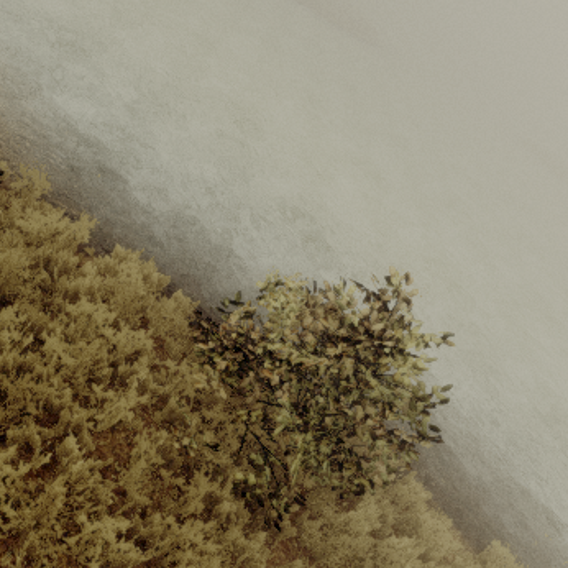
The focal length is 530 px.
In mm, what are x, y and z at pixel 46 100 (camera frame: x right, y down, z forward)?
(-4470, -3417, 9537)

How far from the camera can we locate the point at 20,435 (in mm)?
4418

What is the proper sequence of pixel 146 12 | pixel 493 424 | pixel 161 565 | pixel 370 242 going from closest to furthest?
1. pixel 161 565
2. pixel 493 424
3. pixel 370 242
4. pixel 146 12

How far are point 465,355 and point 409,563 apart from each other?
7.29m

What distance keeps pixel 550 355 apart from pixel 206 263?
12016mm

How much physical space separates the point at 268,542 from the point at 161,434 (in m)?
1.63

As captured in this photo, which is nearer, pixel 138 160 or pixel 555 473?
pixel 138 160

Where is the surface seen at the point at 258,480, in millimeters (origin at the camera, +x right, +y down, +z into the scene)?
(-275, 1987, 5180)

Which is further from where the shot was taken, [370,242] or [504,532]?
[370,242]

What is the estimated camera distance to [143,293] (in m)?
6.58

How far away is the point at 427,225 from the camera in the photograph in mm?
19204

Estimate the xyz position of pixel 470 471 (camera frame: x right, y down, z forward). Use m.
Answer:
(2.92, 3.07, 8.88)

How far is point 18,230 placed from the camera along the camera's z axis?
598 centimetres

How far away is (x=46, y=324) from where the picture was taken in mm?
5369

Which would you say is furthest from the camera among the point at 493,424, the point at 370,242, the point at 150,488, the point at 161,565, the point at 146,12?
the point at 146,12

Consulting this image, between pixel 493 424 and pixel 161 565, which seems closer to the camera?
pixel 161 565

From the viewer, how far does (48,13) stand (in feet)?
42.1

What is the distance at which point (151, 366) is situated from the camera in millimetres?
6203

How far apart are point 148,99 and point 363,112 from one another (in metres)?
16.2

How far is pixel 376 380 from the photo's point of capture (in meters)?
5.00

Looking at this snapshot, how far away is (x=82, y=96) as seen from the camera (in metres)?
10.6
